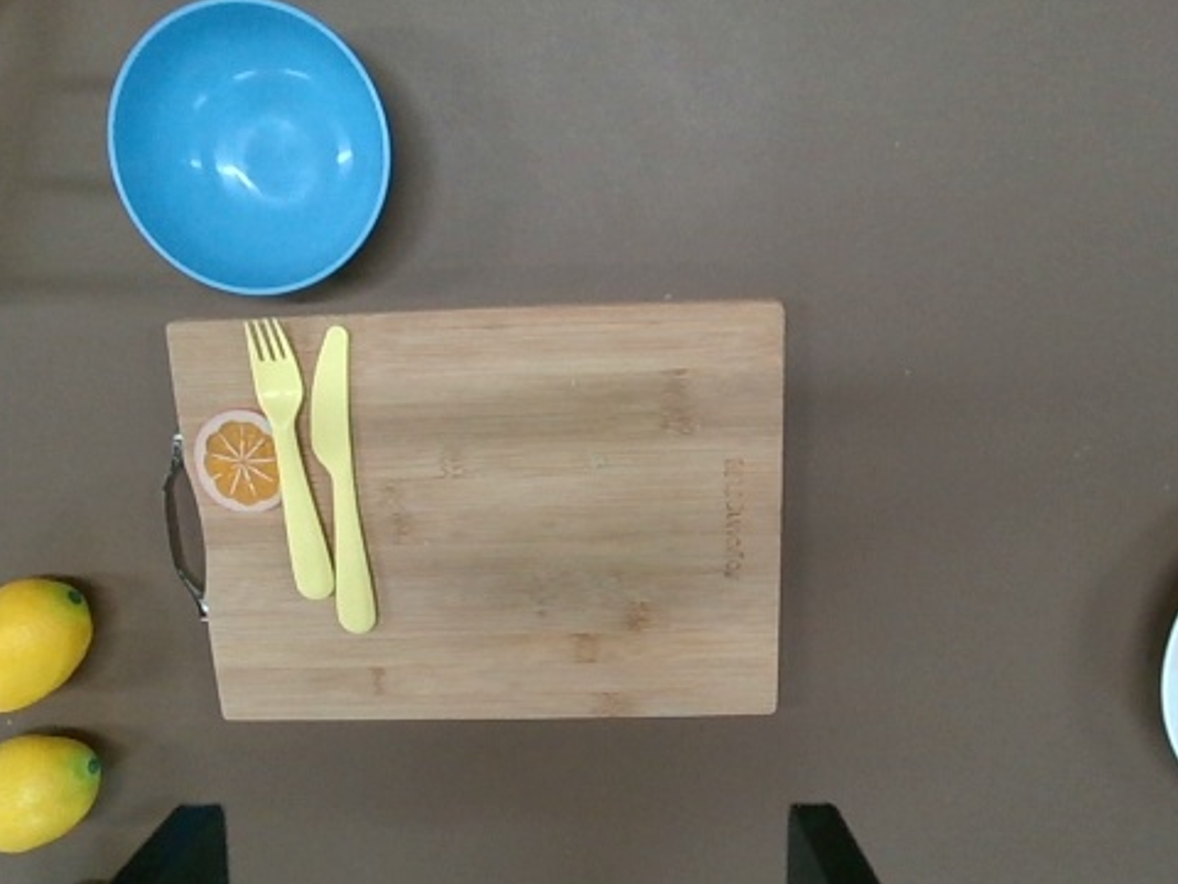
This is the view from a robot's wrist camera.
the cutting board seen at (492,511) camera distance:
53.0cm
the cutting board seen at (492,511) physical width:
32.6cm
